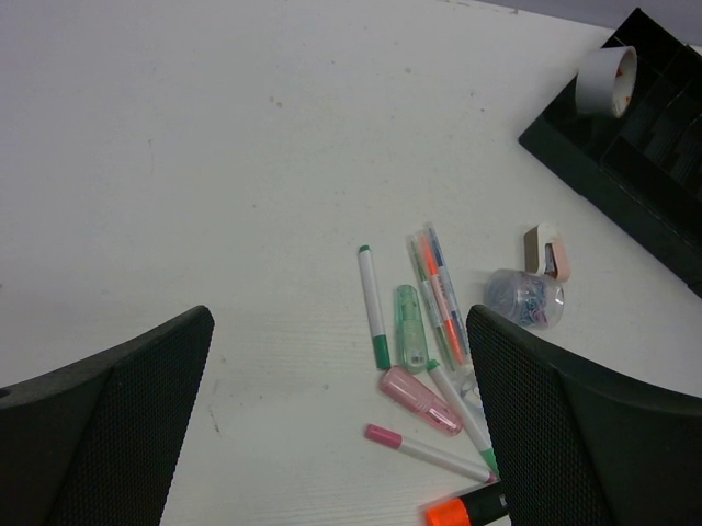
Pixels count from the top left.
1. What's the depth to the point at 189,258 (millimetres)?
Approximately 393 millimetres.
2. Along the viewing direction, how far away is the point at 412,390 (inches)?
Looks like 15 inches.
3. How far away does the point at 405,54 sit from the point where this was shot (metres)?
It's 0.55 metres away.
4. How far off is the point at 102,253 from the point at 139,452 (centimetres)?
Roughly 33 centimetres in a straight line.
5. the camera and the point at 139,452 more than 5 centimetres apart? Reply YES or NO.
YES
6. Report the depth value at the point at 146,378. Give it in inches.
Estimated at 4 inches.
